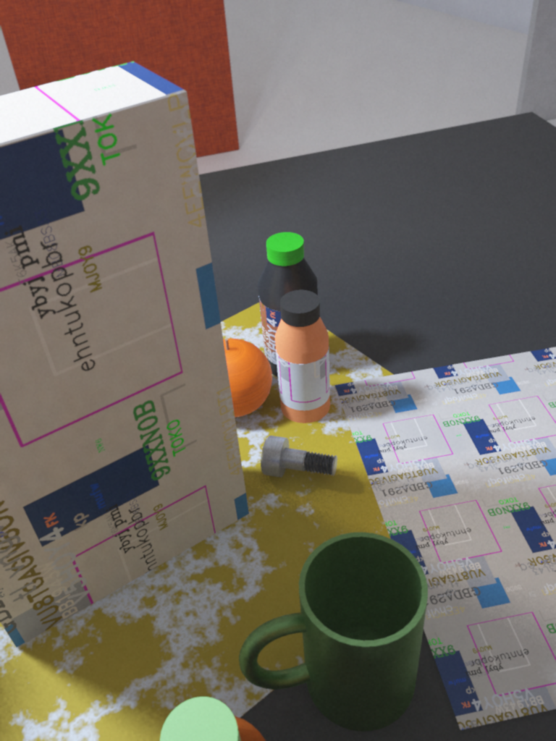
[INFO] the bottle at (x=302, y=358) to the bolt at (x=293, y=459) dist: 0.077 m.
[INFO] the spot at pixel (x=218, y=426) to the mug at (x=353, y=606) dist: 0.139 m.
[INFO] the spot at pixel (x=61, y=668) to the spot at pixel (x=217, y=269) dist: 0.452 m.
